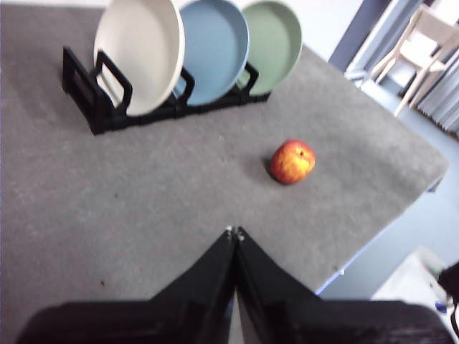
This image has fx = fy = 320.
To reach the rack @ (104, 117), the hand has to go left.
Distance from the claw tips to the apple is estimated at 410 millimeters.
The z-distance from the camera to the rack @ (104, 117) is 493 millimeters.
